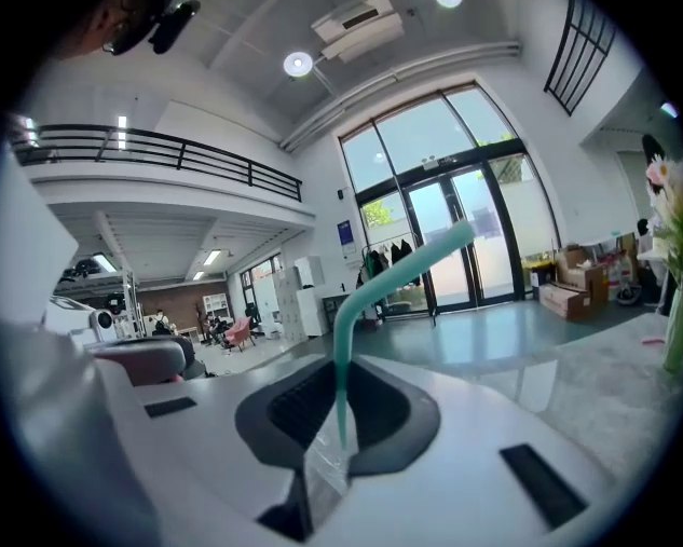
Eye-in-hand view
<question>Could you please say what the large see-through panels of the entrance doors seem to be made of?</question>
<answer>Glass</answer>
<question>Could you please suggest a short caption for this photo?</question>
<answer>Gripper with a teal straw in a bright, high-ceilinged room</answer>
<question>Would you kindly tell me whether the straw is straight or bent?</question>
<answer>Bent</answer>
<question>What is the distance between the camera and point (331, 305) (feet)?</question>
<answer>11.2</answer>
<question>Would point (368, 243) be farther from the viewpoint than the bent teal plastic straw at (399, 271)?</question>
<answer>Yep</answer>
